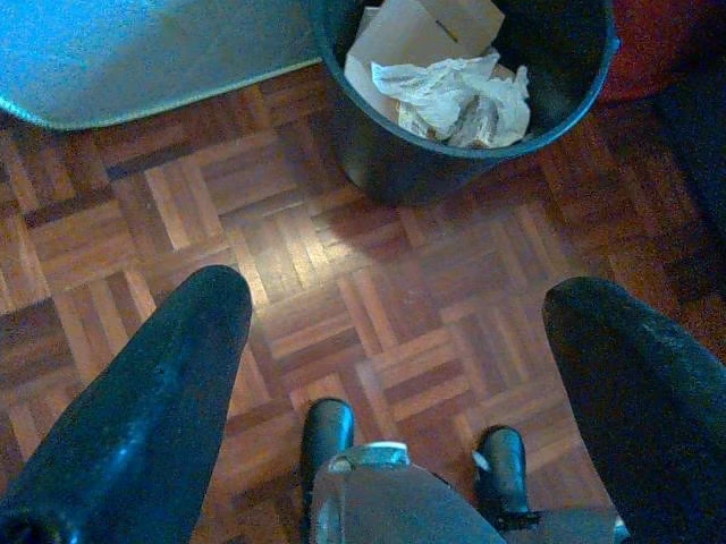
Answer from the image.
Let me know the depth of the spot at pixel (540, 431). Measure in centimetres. about 64.4 centimetres
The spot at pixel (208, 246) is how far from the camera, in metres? about 0.622 metres
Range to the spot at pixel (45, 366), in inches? about 22.7 inches
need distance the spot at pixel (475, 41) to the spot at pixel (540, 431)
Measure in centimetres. about 51.6 centimetres
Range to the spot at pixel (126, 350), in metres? about 0.067 metres
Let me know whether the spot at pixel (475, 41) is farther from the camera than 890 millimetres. nope
